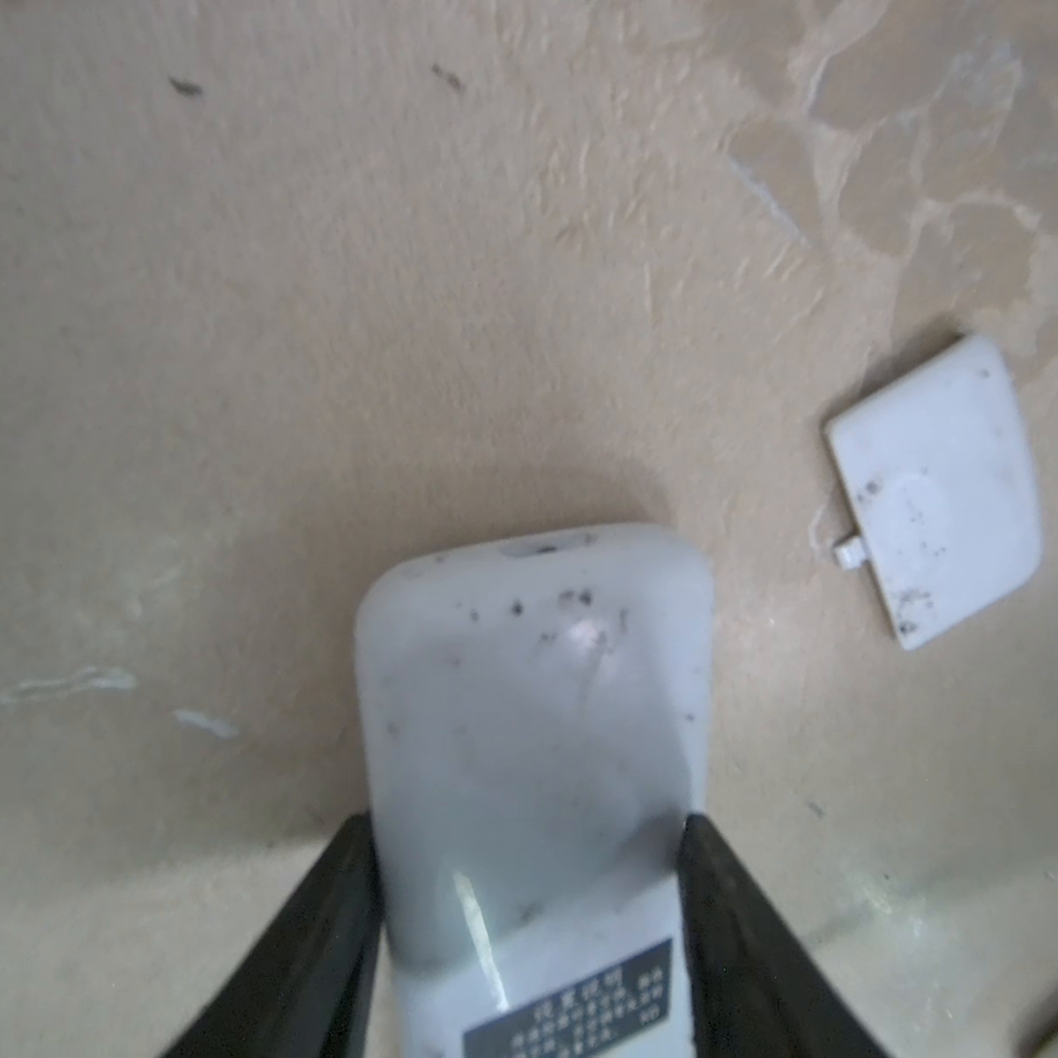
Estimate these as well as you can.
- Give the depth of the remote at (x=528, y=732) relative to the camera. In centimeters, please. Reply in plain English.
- Measured from the camera, the remote at (x=528, y=732) is 8.2 centimeters away.
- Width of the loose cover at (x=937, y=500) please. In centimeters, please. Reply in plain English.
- The loose cover at (x=937, y=500) is roughly 3.6 centimeters across.
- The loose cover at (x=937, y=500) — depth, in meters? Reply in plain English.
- Along the camera's viewing axis, the loose cover at (x=937, y=500) is 0.107 meters out.
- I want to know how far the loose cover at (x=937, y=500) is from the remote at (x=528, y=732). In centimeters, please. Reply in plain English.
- Between the loose cover at (x=937, y=500) and the remote at (x=528, y=732), the distance is 8.4 centimeters.
